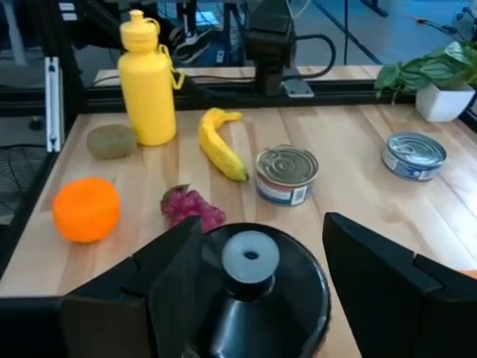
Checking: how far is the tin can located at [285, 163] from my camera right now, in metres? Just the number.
0.440
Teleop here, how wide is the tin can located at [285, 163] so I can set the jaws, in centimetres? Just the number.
7.7
